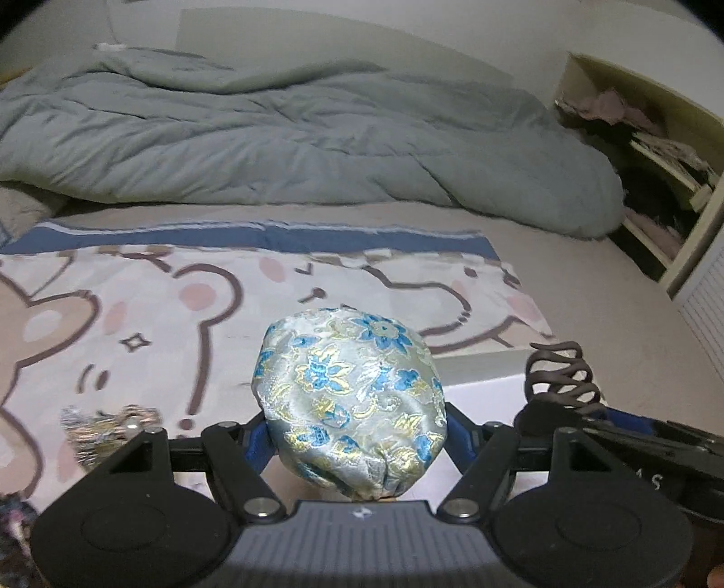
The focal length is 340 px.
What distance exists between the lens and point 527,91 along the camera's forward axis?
880 millimetres

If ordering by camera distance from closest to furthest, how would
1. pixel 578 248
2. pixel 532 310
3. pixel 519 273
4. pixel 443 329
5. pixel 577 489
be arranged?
pixel 577 489, pixel 443 329, pixel 532 310, pixel 519 273, pixel 578 248

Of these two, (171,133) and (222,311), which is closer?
(222,311)

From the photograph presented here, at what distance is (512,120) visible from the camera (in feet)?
2.68

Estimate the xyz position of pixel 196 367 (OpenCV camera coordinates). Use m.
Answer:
(-0.161, 0.037, 0.295)

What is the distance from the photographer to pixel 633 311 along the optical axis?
63.8 cm

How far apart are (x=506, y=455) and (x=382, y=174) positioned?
0.63 m

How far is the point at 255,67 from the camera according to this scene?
653 mm

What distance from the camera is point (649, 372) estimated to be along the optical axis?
0.48 metres

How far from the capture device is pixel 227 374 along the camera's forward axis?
0.30 metres

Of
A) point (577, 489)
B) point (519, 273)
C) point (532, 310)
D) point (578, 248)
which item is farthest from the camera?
point (578, 248)

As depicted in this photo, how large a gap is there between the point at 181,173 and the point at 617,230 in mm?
1225

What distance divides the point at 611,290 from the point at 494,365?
588 mm

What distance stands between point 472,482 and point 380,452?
44mm

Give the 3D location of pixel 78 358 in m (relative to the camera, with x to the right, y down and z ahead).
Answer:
(-0.297, 0.030, 0.255)

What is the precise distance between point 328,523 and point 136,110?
29.75 inches

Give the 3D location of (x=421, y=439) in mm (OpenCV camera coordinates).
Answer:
(20, 38, 111)

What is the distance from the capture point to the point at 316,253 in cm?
46.1

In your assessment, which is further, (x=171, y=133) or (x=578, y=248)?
(x=578, y=248)

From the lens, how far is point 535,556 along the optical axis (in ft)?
0.14

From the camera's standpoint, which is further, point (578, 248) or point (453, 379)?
point (578, 248)

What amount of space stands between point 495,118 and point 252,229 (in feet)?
2.66

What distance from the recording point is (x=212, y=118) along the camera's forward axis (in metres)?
0.53
